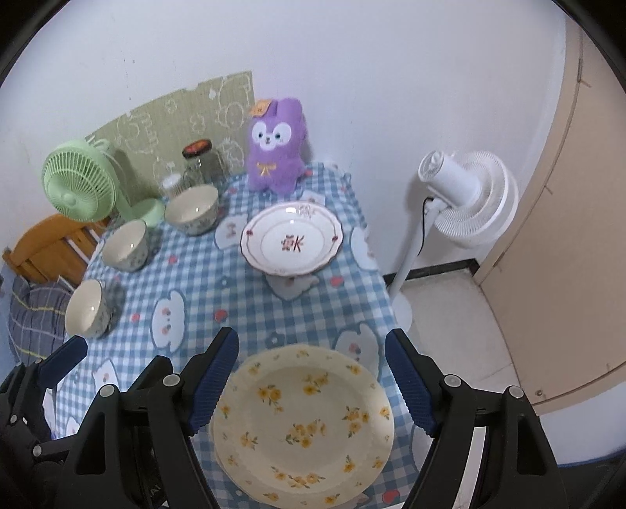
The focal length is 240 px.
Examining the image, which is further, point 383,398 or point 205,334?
point 205,334

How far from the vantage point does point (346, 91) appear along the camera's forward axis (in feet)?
1.492

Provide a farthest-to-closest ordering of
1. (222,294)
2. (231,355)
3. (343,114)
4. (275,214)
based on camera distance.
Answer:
(343,114), (275,214), (222,294), (231,355)

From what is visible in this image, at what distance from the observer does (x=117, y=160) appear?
0.453 metres

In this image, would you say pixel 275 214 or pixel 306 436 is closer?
pixel 306 436

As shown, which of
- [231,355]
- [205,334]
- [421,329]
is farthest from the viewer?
[421,329]

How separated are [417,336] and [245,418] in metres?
1.010

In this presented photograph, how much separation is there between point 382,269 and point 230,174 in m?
0.778

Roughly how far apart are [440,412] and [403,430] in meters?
0.254

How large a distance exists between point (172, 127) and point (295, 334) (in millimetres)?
554

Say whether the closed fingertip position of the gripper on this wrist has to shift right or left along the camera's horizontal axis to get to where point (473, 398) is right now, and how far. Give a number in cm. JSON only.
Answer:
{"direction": "right", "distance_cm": 5.4}

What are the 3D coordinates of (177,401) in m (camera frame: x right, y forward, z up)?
(-0.046, 0.064, -0.045)

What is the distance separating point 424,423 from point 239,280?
1.215 ft

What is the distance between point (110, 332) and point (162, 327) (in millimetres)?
144

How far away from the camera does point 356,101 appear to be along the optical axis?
0.480m

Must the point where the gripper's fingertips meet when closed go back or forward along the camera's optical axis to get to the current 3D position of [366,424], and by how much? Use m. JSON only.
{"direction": "forward", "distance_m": 0.098}

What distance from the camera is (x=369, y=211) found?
78.7 cm

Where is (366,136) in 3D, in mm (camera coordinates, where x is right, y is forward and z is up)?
(148, 563, 352)

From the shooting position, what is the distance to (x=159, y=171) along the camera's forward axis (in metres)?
0.527

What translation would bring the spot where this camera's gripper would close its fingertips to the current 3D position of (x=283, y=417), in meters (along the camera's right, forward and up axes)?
(-0.035, 0.125, -0.146)

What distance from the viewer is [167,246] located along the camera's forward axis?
0.464 meters

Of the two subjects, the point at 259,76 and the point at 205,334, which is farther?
the point at 259,76

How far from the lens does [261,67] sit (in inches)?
15.04

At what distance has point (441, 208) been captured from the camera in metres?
0.576

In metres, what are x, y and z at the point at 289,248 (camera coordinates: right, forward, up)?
(-0.039, 0.429, 0.037)

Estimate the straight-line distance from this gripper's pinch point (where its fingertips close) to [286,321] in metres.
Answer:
0.227

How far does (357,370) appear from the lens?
260 millimetres
